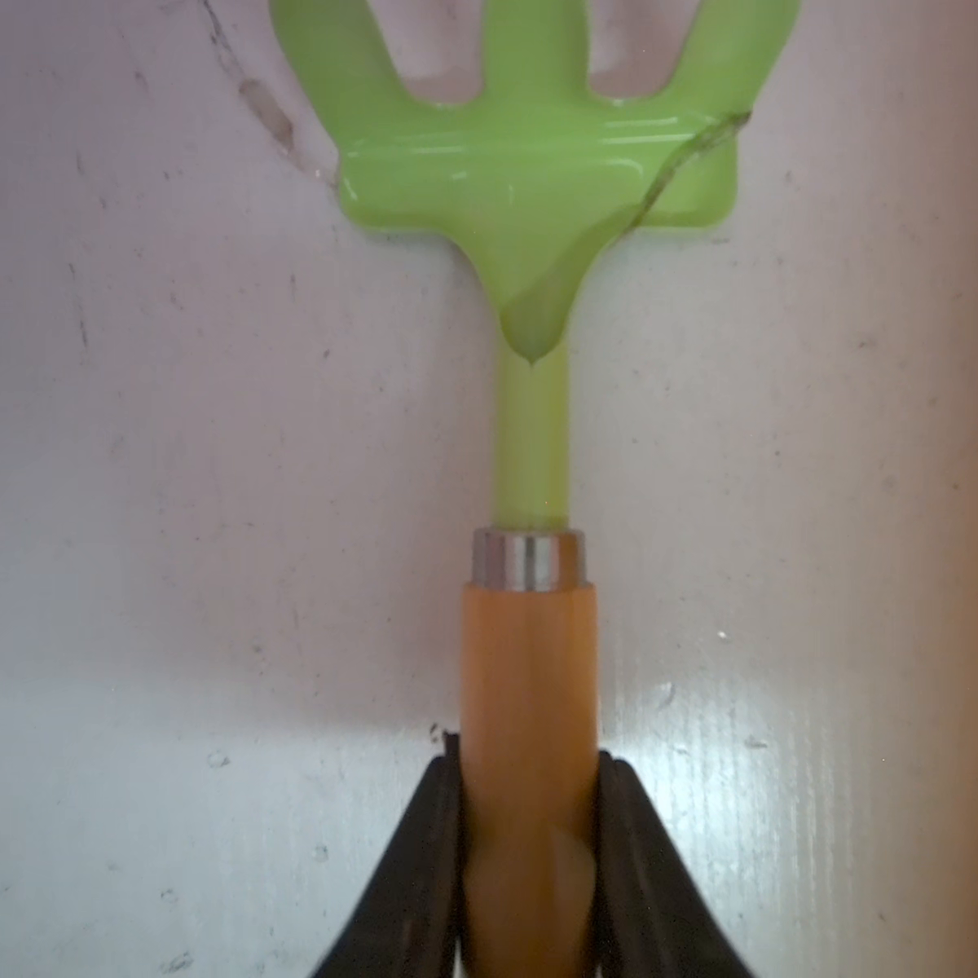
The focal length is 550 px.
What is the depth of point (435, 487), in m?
0.110
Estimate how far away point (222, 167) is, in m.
0.106
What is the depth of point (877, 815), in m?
0.113
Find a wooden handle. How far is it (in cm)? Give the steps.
Location: (518, 887)
Edge pixels: (463, 781), (595, 781)
Span in the image = 595 - 463 = 132 px
True span ≈ 2.0 cm
Depth = focal length · true span / span in the image = 550 · 2.0 / 132 = 8.3 cm
